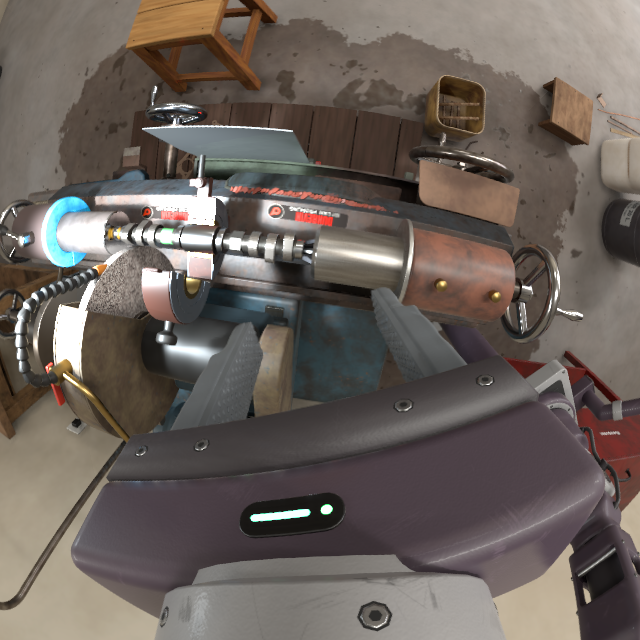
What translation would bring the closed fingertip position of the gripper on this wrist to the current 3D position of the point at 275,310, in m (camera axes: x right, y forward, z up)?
(-0.091, 0.463, 0.022)

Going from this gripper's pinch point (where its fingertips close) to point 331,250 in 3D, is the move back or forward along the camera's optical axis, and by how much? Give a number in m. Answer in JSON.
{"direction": "forward", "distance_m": 0.158}

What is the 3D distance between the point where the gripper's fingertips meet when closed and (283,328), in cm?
24.9

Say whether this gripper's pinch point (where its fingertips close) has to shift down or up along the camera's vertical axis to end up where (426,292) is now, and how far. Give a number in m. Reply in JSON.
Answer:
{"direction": "up", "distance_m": 0.034}

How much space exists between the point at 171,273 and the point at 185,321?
0.07m

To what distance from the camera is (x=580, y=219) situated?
108.9 cm

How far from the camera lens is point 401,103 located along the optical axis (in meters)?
1.02

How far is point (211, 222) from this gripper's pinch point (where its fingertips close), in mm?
266

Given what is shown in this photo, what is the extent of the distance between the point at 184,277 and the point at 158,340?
0.260 ft

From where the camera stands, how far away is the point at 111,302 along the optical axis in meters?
0.36

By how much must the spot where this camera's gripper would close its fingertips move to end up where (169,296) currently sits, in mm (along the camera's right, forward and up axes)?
(-154, 110, 27)

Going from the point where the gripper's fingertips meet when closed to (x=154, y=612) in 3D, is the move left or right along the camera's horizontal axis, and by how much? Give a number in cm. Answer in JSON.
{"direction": "left", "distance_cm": 3.9}

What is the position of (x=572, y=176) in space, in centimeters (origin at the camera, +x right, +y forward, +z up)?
(120.5, 101.8, 68.5)

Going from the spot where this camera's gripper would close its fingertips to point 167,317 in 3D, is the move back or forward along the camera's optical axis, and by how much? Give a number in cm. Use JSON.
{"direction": "forward", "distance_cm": 13.3}

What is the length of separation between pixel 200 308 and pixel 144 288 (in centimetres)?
9.4

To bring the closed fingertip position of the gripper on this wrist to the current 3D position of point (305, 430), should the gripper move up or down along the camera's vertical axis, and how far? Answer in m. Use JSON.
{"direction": "down", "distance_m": 0.023}

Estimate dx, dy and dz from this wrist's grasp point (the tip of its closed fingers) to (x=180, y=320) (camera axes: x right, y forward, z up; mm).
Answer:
(-155, 142, 2)

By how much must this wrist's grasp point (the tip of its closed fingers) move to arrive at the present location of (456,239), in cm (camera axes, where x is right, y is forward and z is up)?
(16.9, 15.7, 10.0)

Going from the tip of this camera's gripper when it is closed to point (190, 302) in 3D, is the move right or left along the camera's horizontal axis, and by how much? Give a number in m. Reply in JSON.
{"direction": "left", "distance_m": 0.152}

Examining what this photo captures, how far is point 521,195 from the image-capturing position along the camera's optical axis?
1100 millimetres
